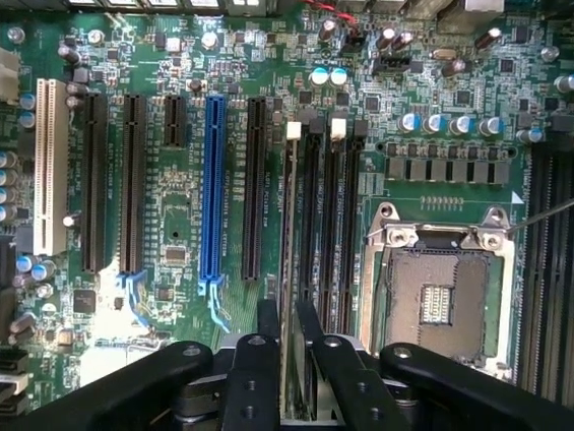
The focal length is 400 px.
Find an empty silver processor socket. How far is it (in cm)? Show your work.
Location: (437, 299)
Edge pixels: (363, 283), (511, 290)
Span in pixels = √((511 − 363)² + (290 − 283)²) = 148 px
Actual span ≈ 7.6 cm
Depth = focal length × actual span / span in pixels = 400 × 7.6 / 148 = 20.5 cm
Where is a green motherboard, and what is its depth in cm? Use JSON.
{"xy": [174, 208], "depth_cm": 20.6}
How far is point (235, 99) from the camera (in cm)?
20.4
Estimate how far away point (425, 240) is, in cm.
20.2
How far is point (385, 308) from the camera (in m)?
0.20
